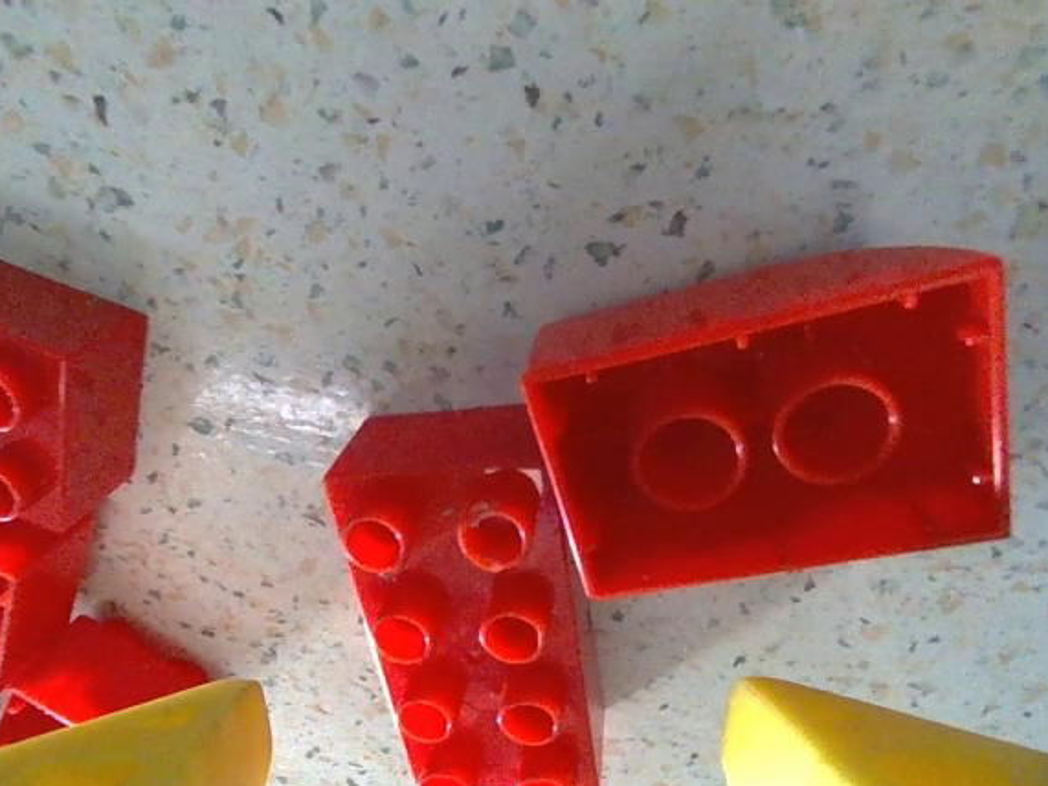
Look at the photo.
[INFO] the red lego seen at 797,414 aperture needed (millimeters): 50
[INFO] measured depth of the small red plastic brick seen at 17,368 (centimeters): 10
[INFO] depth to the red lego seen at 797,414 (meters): 0.08
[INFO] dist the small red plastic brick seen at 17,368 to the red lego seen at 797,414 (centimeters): 10
